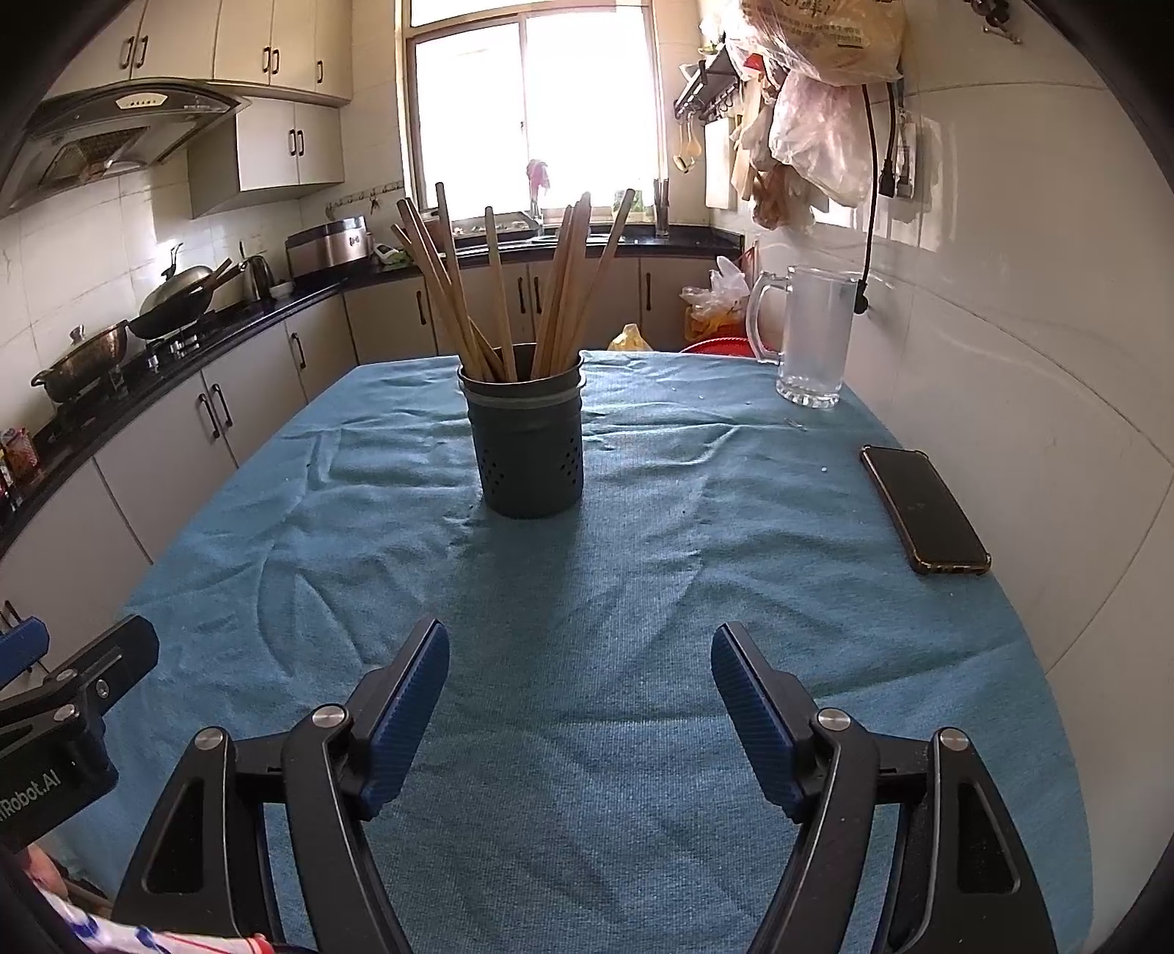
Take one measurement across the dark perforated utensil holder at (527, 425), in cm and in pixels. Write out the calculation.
Actual span ~ 7.1 cm
Opposite edges: (474, 444), (581, 436)
Apparent span = sqrt((581 - 474)**2 + (444 - 436)**2) = 107 px
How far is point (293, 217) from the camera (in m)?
1.537
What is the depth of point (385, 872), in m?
0.128
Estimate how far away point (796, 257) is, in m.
0.829
